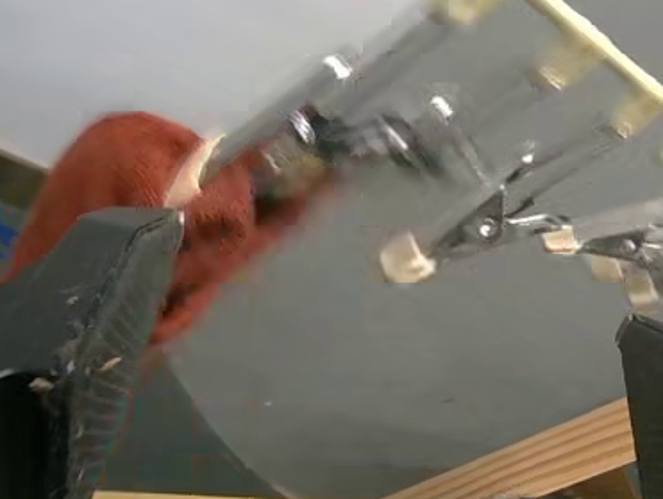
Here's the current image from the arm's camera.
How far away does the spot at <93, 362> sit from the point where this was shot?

~69 millimeters

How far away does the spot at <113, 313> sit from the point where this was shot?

~72 millimeters

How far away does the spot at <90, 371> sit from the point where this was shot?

~68 millimeters

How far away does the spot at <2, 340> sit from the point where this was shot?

~66 millimeters

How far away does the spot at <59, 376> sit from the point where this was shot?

~63 millimeters

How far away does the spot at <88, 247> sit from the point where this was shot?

~79 millimeters

